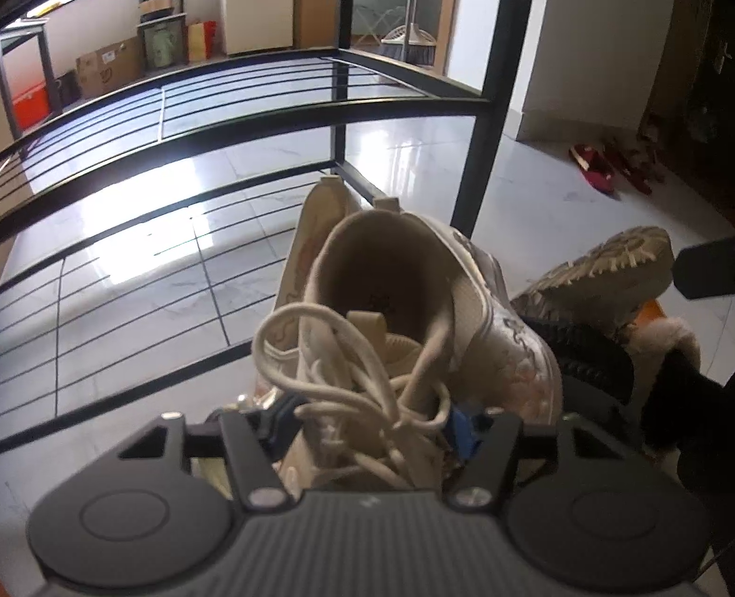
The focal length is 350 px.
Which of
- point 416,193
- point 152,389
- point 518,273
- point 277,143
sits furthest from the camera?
point 277,143

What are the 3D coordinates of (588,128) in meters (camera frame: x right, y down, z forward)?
(0.857, -0.670, 1.046)

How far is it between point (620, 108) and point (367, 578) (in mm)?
1745

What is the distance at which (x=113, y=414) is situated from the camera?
0.310m

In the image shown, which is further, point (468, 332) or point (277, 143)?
point (277, 143)

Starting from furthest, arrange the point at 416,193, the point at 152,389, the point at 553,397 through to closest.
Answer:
the point at 416,193 > the point at 152,389 > the point at 553,397

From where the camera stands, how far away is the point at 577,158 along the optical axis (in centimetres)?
87.7

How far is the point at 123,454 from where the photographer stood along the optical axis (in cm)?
6.4

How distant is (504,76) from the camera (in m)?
0.243

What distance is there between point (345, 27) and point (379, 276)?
44.7 centimetres

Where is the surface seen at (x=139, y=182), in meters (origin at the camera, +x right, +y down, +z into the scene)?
(-0.521, -0.271, 0.646)

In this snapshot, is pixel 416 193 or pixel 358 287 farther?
pixel 416 193

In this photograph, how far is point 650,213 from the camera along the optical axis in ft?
2.530

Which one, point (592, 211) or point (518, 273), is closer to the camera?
point (518, 273)

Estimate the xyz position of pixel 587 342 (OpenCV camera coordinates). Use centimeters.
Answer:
(21.3, 4.0, 29.0)

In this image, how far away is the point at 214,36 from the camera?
192.8cm

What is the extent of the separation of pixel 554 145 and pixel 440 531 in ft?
4.064

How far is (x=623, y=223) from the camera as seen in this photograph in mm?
686

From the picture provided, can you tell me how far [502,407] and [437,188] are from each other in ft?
1.837

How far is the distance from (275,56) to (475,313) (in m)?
0.440

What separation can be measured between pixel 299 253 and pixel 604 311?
11.06 inches

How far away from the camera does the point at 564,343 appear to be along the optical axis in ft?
0.974

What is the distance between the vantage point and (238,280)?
0.456 m
